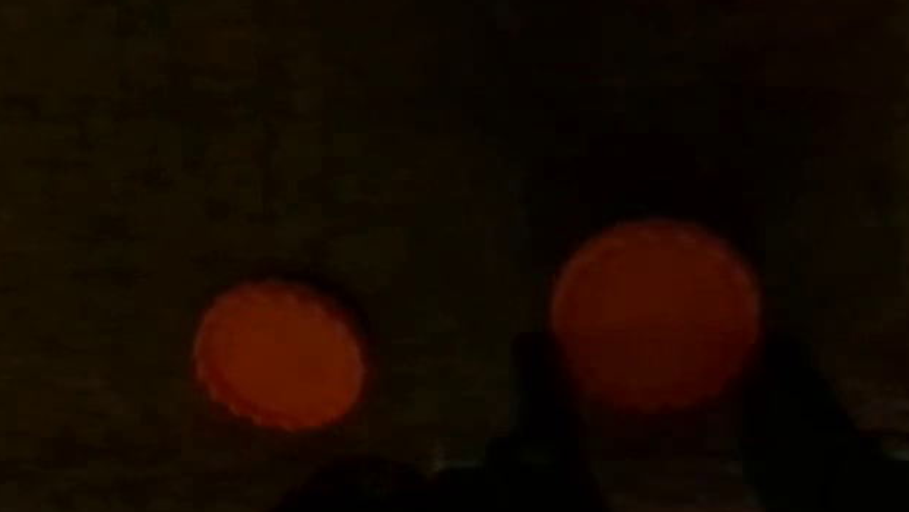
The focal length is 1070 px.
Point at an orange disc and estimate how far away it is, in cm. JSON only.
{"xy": [653, 288], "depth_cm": 15.7}
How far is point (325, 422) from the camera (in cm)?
20.3
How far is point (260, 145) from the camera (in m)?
0.175
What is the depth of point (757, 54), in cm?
15.8
